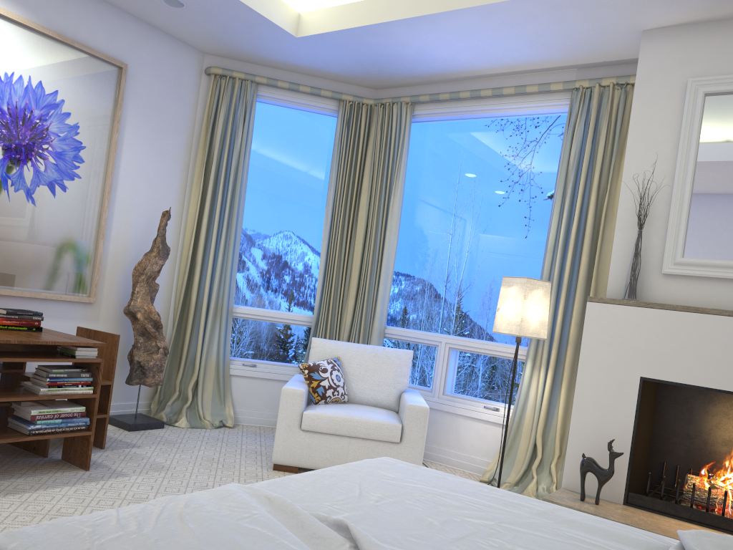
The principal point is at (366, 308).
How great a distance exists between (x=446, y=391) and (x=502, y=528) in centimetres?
284

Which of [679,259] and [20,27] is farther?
[20,27]

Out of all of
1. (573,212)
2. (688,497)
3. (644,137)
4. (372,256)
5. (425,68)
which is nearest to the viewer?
(688,497)

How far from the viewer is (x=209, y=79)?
14.3 feet

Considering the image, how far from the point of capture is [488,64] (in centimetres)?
387

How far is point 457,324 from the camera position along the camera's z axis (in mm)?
4163

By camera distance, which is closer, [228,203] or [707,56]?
[707,56]

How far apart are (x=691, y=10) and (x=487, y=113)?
1372 millimetres

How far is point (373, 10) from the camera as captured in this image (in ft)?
11.6

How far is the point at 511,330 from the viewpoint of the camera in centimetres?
340

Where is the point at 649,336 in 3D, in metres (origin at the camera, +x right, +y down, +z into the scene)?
(1.33, 0.13, 2.97)

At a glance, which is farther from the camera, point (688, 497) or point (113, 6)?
point (113, 6)

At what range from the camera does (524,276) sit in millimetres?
3934

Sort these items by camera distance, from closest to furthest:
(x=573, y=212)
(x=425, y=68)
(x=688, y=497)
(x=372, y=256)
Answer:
(x=688, y=497), (x=573, y=212), (x=425, y=68), (x=372, y=256)

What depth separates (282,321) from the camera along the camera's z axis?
4.52 meters

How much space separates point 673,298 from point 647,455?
2.87 feet

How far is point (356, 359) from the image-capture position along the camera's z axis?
150 inches

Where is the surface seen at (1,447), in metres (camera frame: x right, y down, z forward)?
(-1.81, 0.68, 3.14)

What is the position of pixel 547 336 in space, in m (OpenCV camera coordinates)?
(1.04, 0.16, 3.64)

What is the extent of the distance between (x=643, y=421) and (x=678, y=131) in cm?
142

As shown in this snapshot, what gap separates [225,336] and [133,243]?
860 mm

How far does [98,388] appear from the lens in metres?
2.95

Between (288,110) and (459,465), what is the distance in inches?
107
